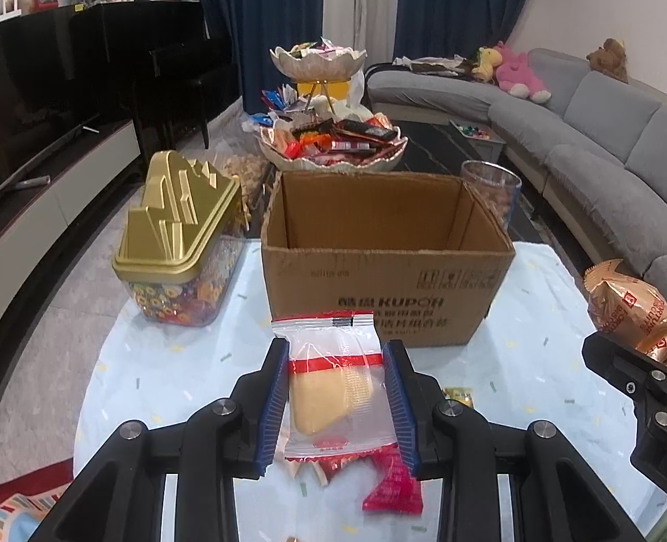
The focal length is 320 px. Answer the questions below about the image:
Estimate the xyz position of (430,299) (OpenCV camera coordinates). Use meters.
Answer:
(0.094, 0.028, 0.299)

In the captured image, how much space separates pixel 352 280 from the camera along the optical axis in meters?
0.280

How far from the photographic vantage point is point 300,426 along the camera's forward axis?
102 mm

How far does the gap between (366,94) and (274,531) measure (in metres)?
2.189

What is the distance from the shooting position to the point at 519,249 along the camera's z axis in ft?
1.630

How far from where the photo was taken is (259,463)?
6.2 cm

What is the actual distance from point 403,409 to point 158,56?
180.6cm

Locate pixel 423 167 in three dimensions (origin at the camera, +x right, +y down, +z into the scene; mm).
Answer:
(222, -255, 739)

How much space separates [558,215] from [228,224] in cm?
145.2

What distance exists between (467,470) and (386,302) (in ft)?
0.821

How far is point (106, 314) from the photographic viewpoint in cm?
89.0

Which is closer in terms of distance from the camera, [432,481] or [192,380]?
[432,481]

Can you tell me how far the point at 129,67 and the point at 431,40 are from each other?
2.217 meters

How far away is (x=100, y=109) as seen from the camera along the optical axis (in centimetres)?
126.7

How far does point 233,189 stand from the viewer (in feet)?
1.428

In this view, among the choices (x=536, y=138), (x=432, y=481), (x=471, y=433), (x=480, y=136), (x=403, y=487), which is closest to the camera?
(x=471, y=433)

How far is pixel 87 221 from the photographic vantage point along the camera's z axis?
3.870ft

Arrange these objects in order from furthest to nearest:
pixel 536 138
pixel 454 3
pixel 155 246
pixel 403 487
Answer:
pixel 454 3
pixel 536 138
pixel 155 246
pixel 403 487

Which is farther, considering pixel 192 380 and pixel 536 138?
pixel 536 138

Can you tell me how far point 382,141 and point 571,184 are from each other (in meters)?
0.920

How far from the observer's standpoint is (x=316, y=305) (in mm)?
304

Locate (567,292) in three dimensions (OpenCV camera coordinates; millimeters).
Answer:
(386, 37, 425)

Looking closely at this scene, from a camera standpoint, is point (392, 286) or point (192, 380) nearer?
point (392, 286)
